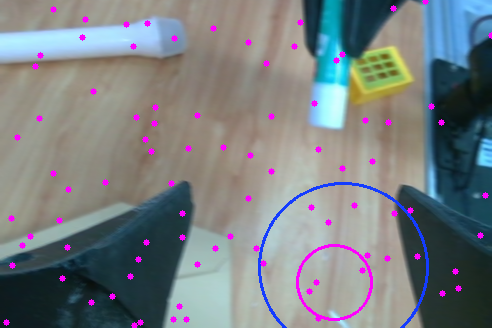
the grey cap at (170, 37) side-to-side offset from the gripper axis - 15 centimeters left
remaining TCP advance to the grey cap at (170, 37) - 29 centimeters
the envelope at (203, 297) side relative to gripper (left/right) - Left
